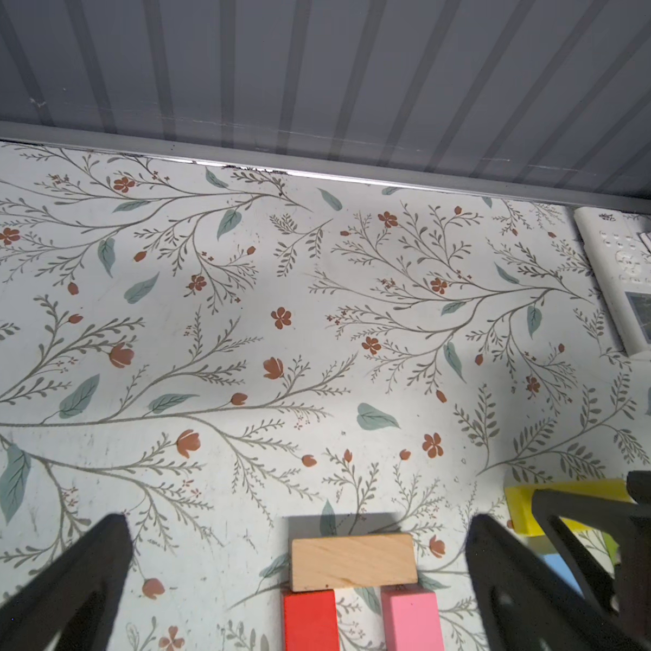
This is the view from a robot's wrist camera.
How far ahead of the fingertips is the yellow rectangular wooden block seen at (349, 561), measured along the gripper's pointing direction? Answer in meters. 0.070 metres
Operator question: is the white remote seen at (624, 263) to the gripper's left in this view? no
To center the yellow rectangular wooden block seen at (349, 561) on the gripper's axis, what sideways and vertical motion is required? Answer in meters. 0.031 metres right; 0.125 metres down
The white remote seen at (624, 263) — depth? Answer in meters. 0.355 metres
